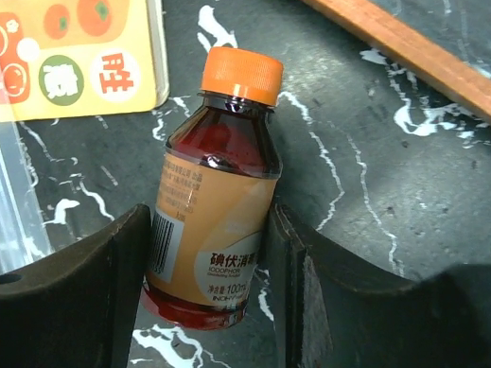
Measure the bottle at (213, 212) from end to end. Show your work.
Real size ≈ 9.7 cm
Edge pixels: (194, 328), (241, 49)
Size in the image = √((241 - 194)² + (328 - 49)²) = 283 px
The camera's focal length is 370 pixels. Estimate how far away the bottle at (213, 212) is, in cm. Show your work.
Distance = focal length × real size / size in the image = 370 × 9.7 / 283 = 12.7 cm
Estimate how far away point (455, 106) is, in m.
0.149
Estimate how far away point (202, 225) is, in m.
0.125
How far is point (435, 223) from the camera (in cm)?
15.5
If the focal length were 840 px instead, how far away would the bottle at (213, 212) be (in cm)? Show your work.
Distance = focal length × real size / size in the image = 840 × 9.7 / 283 = 28.8 cm
